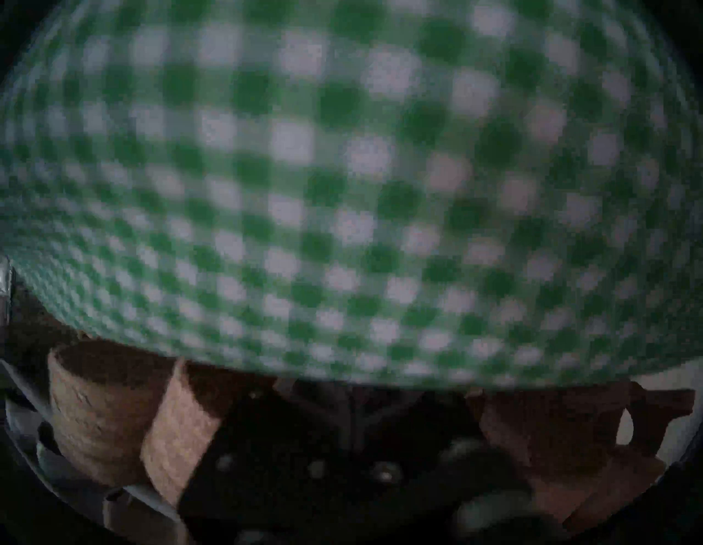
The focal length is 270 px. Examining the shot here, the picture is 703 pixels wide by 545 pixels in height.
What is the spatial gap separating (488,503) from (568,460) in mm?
119

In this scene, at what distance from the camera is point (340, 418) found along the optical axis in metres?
0.08

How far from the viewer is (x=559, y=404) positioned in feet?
0.41

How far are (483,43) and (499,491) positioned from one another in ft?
0.24

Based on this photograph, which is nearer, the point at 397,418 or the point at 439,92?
the point at 439,92

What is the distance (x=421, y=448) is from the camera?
5.9 centimetres

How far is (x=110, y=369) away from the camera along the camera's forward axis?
14.1cm

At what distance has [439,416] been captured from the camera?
7.0 centimetres

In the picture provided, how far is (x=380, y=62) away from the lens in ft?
0.07

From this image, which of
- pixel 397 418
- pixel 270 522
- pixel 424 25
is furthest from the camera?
pixel 397 418

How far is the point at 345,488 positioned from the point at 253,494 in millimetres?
18

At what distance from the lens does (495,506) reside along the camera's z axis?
41 mm

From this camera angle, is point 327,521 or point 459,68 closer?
point 459,68

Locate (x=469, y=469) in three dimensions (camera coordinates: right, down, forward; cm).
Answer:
(2.7, 4.4, 5.1)

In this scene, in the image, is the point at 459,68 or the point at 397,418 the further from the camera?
the point at 397,418

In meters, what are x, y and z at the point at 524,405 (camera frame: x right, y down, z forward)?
(0.101, 0.079, 0.137)

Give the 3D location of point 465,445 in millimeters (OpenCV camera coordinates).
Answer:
(28, 43, 58)

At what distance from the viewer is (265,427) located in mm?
65

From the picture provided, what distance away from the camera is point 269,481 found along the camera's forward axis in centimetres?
4.8

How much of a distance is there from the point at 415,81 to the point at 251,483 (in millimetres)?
70

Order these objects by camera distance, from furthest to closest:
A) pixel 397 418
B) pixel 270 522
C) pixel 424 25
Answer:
pixel 397 418 > pixel 270 522 > pixel 424 25
